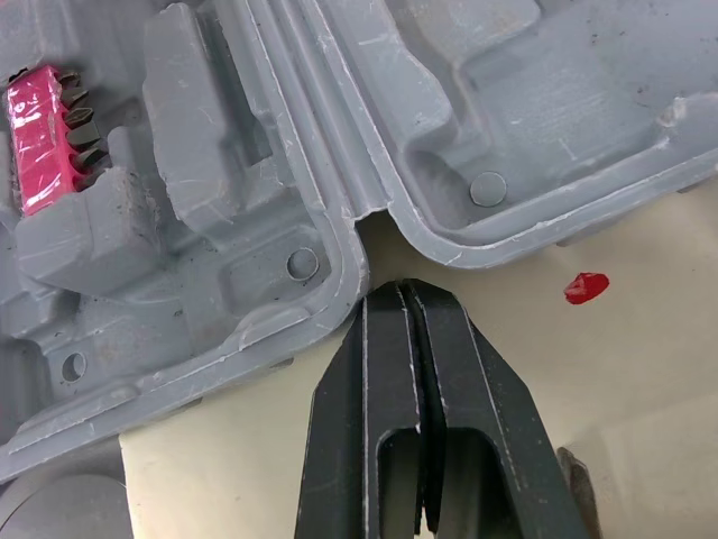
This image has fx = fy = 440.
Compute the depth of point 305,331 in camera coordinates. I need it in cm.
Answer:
Roughly 9.0 centimeters from the viewpoint.
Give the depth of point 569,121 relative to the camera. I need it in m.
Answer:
Somewhere near 0.108 meters.
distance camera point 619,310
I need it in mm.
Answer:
Around 102 millimeters.
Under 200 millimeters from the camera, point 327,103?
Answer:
Yes.
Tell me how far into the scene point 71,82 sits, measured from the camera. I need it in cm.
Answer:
15.9 centimeters from the camera.
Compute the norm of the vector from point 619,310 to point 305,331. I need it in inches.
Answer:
I get 2.9 inches.
